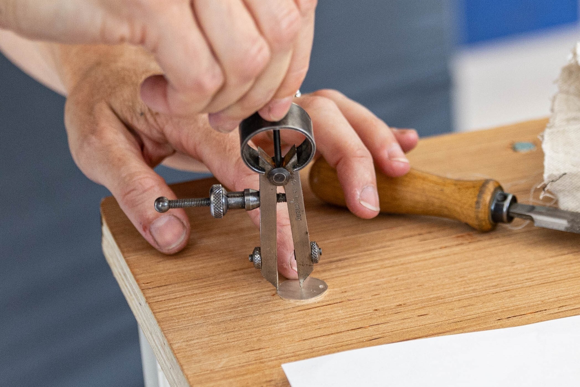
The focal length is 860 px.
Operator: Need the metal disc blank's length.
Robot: About 2.3 centimeters.
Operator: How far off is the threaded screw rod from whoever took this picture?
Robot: About 38.7 centimeters.
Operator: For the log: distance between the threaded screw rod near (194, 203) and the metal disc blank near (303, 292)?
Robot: About 6.4 centimeters.
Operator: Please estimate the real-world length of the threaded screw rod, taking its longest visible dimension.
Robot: About 5.9 centimeters.
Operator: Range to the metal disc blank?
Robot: About 38.9 centimeters.
